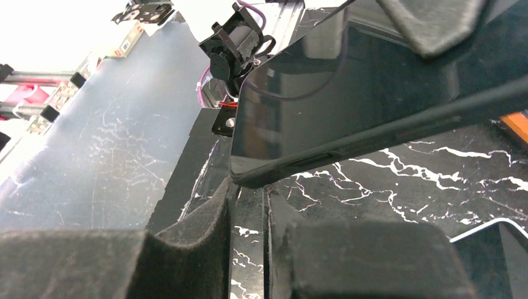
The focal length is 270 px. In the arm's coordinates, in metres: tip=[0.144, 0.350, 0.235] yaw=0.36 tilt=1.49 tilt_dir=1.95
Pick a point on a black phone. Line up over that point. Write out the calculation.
Black phone: at (345, 96)
Spot straight below the gripper: (250, 184)
Error right in the picture: about 0.050 m
Error up in the picture: about 0.000 m
Picture right, in the arm's axes = (cos(yaw), sin(yaw)) = (cos(0.36), sin(0.36)) = (0.936, 0.352)
Picture up, in the arm's axes = (-sin(yaw), cos(yaw)) = (-0.352, 0.936)
Move = error right * picture right + error up * picture up = 0.050 * (0.936, 0.352) + 0.000 * (-0.352, 0.936) = (0.047, 0.018) m
Goal = tip + move = (0.144, 0.350) + (0.047, 0.018) = (0.191, 0.368) m
Distance to move = sqrt(0.047^2 + 0.018^2) = 0.050 m
Lined up before the move (within 0.02 m)? 0.050 >= 0.02, so no
